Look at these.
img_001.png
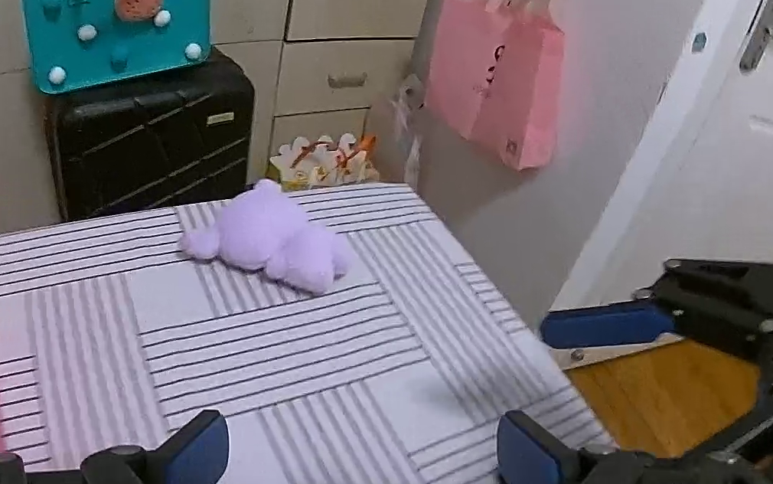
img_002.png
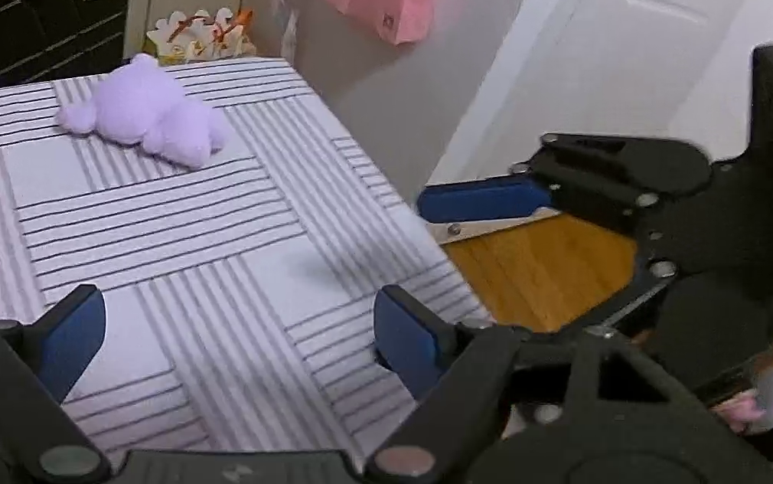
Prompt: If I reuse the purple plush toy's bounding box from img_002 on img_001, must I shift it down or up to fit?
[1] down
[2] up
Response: 1

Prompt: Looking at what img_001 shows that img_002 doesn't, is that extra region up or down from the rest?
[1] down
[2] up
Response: 2

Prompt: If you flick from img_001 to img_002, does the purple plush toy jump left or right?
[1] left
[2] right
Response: 1

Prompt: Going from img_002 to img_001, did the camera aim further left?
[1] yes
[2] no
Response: 1

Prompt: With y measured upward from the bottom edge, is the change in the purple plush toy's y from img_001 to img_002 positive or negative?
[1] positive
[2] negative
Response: 1

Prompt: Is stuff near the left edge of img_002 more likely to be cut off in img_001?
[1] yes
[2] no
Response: 2

